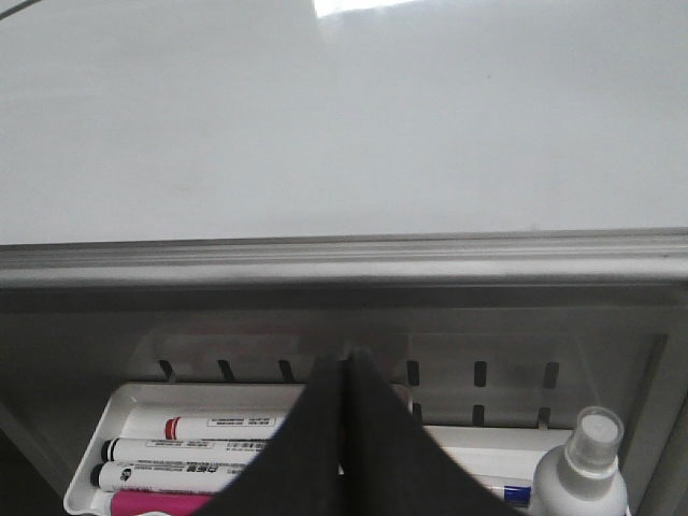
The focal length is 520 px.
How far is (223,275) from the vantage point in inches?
8.73

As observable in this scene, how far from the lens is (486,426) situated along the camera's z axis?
34.3 cm

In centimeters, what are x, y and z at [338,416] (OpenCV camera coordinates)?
(-0.2, 2.8, 8.6)

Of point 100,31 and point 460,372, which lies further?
point 460,372

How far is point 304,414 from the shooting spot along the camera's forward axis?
0.09 metres

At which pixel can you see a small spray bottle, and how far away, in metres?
[581, 477], 0.228 metres

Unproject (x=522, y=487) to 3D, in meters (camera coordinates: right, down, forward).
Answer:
(0.104, 0.144, 0.318)

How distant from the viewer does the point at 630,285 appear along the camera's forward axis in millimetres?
201

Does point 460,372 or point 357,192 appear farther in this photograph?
point 460,372

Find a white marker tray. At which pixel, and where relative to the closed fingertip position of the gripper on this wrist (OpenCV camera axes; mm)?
(130, 413), offset (-142, 76, 227)

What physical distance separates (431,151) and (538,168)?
4.1cm

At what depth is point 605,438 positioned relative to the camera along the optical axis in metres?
0.21

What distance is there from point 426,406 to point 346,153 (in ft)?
0.63

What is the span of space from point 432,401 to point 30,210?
24.4cm

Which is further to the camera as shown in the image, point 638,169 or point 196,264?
point 196,264

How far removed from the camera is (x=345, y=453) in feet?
0.30

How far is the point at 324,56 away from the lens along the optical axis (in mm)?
221

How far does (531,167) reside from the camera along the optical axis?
20.4cm

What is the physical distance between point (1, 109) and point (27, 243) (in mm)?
65
